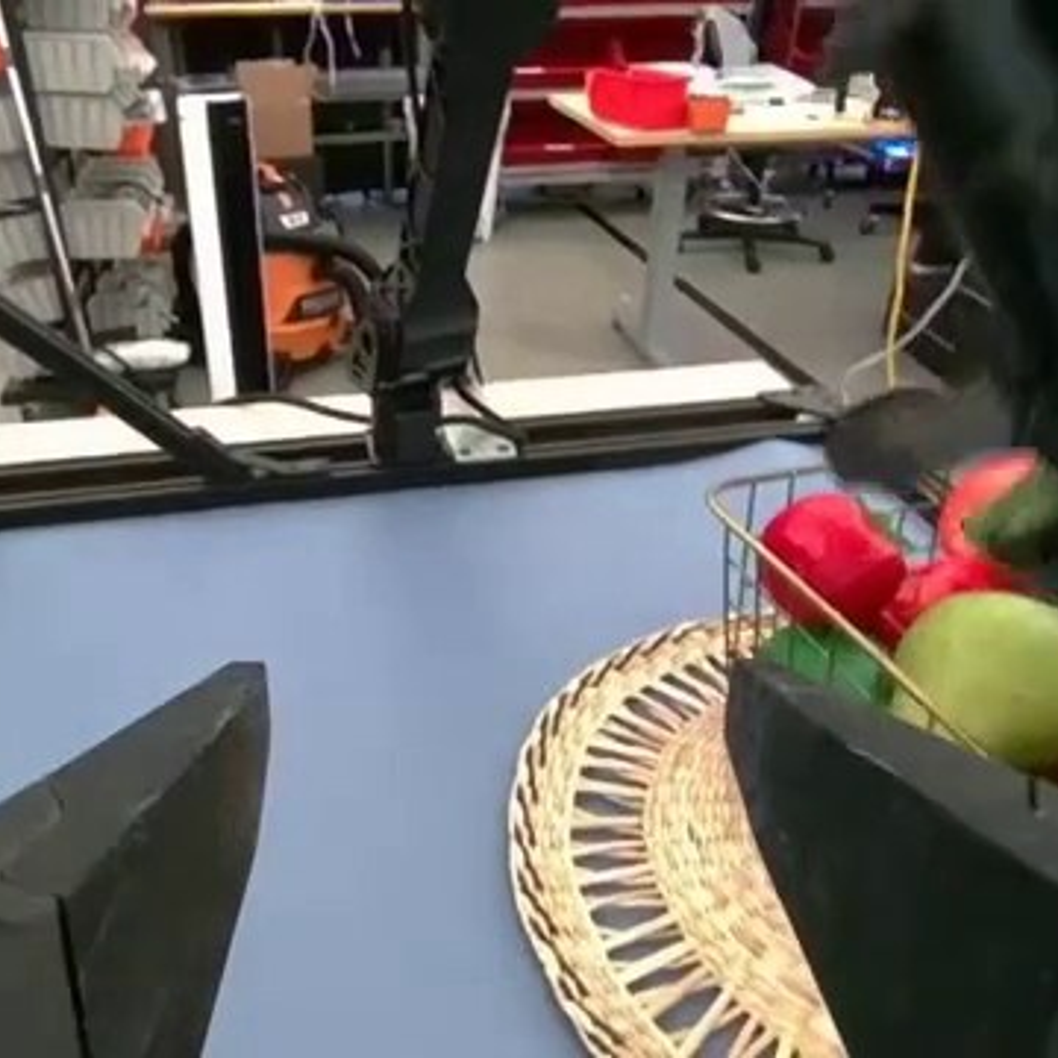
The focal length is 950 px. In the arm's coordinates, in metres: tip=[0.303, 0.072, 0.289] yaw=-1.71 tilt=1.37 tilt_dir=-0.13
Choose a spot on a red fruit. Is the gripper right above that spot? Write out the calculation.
Red fruit: pixel (821, 539)
Where the gripper would land: below the picture
Offset right in the picture: about 0.170 m
Offset up in the picture: about 0.288 m
Picture right, in the arm's axes = (cos(yaw), sin(yaw)) = (cos(-1.71), sin(-1.71)) = (-0.139, -0.990)
Picture up, in the arm's axes = (-sin(yaw), cos(yaw)) = (0.990, -0.139)
Move = offset right * picture right + offset up * picture up = 0.170 * (-0.139, -0.990) + 0.288 * (0.990, -0.139) = (0.261, -0.208) m
Target = tip + move = (0.303, 0.072) + (0.261, -0.208) = (0.564, -0.136) m
Length of the move = sqrt(0.261^2 + (-0.208)^2) = 0.334 m
Lined up (within 0.02 m)? 0.334 >= 0.02, so no
